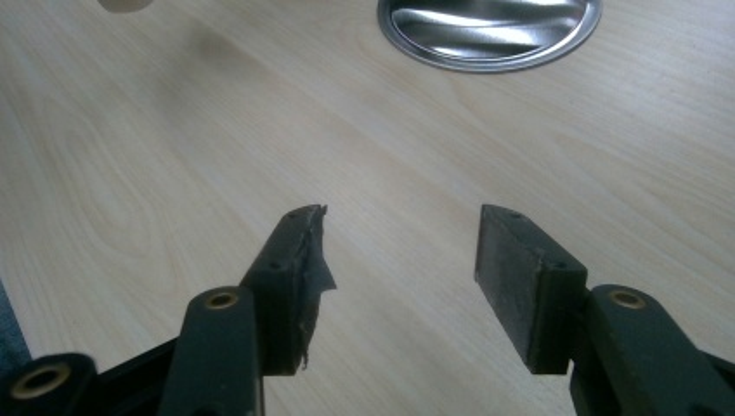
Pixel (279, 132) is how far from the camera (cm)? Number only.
22.3

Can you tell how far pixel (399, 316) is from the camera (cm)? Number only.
16.1

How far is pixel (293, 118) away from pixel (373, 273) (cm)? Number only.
11.0

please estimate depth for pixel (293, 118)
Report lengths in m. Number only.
0.227

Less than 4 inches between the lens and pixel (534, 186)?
No.

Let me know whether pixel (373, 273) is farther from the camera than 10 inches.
No.

